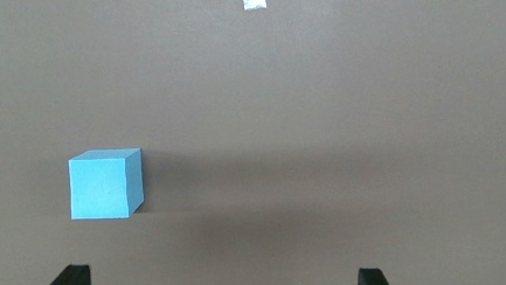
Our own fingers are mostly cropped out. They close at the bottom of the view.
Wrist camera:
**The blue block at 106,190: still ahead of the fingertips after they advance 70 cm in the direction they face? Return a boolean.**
false

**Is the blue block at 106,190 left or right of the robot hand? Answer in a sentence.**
Measured against the claw, the blue block at 106,190 lies left.

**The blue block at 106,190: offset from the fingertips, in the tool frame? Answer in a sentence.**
Measured from the fingertips in the gripper's own frame, the blue block at 106,190 lies 13.5 cm to the left, 4.6 cm down and 27.5 cm forward.

